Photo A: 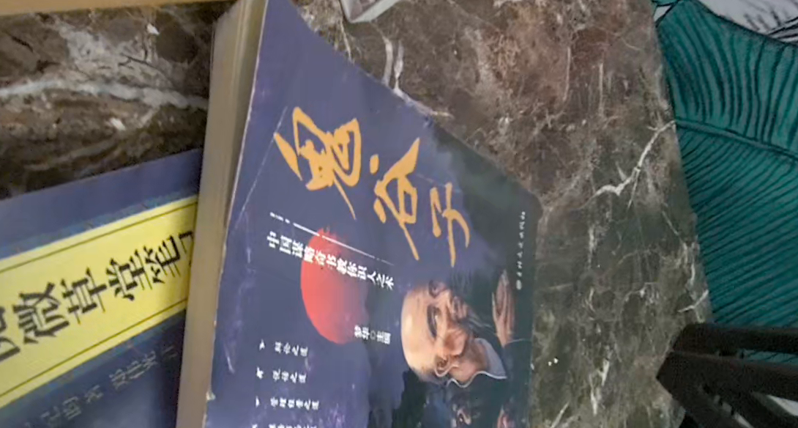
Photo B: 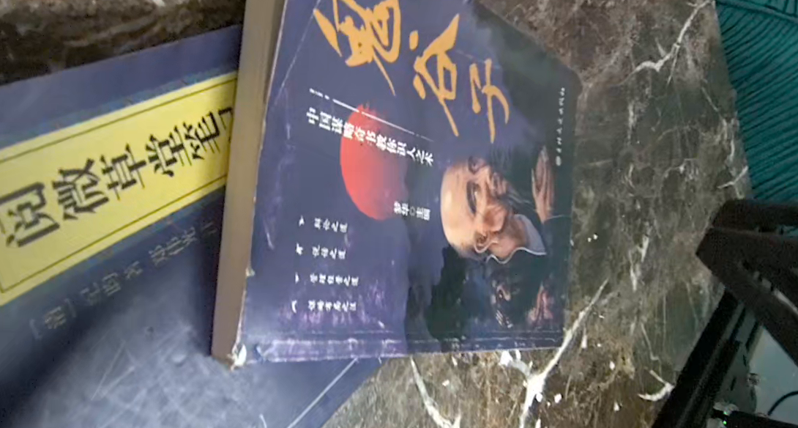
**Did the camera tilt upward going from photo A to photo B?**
No

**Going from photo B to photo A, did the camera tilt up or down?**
Up

